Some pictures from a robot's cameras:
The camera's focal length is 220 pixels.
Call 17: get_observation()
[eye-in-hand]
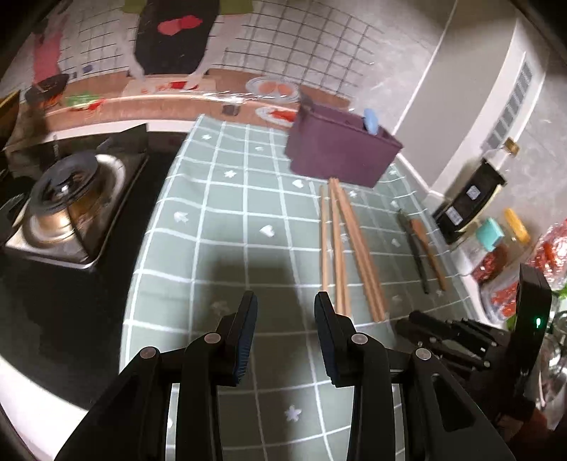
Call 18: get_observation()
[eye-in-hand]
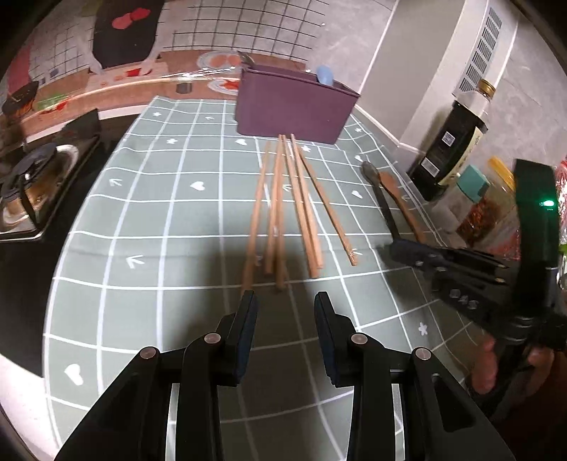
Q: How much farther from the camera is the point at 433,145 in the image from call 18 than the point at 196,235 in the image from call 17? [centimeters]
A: 7.9 cm.
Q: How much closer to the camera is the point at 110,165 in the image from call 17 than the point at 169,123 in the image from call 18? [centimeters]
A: 5.8 cm.
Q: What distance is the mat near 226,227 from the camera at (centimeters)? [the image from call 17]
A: 23.2 cm.
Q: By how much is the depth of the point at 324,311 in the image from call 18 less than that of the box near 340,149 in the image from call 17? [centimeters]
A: 21.2 cm.
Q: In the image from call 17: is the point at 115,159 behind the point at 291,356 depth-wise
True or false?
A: True.
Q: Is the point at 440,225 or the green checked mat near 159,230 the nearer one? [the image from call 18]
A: The green checked mat near 159,230.
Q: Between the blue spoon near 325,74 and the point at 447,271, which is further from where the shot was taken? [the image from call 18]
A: The blue spoon near 325,74.
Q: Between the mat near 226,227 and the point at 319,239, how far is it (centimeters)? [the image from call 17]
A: 10.9 cm.
